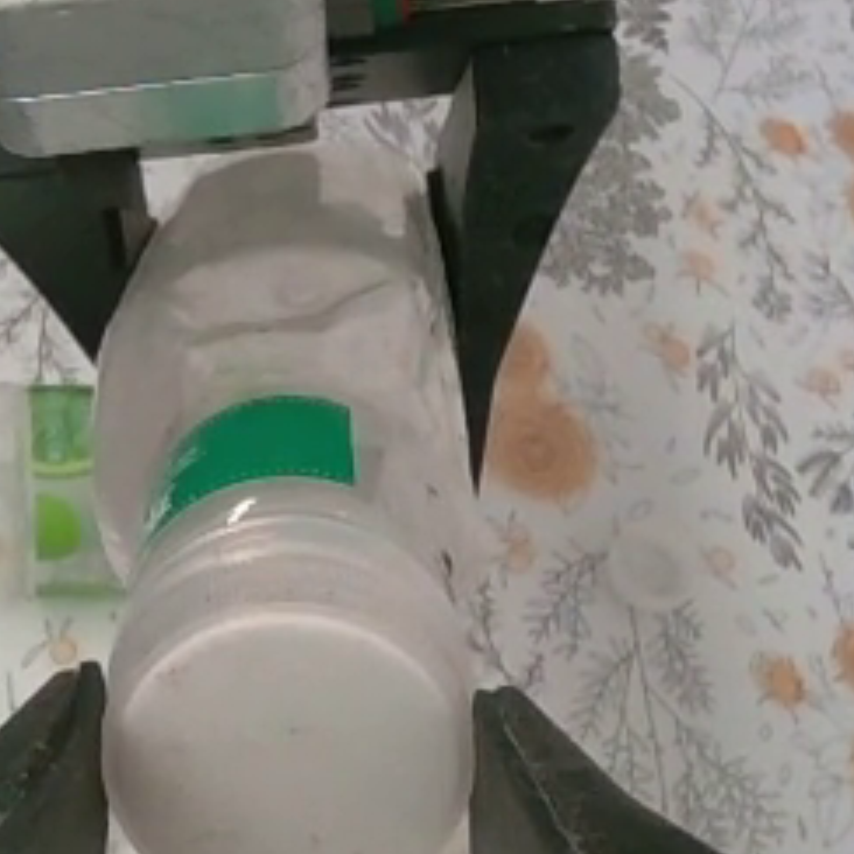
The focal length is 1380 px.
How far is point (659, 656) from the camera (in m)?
0.477
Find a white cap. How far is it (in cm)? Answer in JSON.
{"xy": [285, 736], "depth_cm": 13.9}
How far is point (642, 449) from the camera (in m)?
0.515
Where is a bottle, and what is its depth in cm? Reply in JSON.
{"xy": [19, 442], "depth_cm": 40.8}
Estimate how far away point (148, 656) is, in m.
0.137
